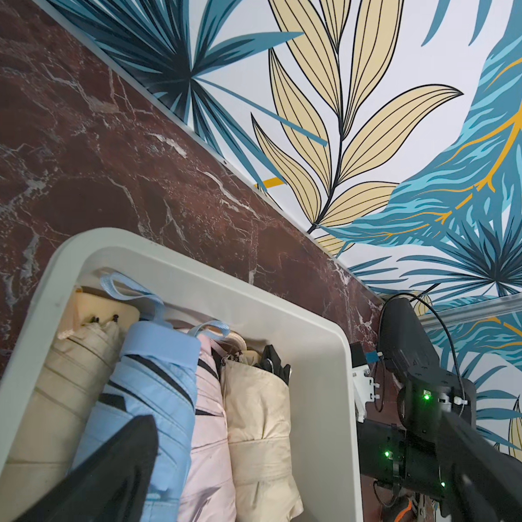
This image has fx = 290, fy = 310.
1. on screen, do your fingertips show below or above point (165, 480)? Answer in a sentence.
The fingertips appear above point (165, 480) in the picture.
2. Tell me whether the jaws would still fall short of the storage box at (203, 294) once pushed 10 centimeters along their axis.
Yes
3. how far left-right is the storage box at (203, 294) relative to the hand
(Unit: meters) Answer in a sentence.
Lining my fingers up with the storage box at (203, 294) takes a sideways move of 0.077 meters left.
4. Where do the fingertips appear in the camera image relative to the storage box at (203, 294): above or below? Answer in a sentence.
In the camera image, the fingertips are below the storage box at (203, 294).
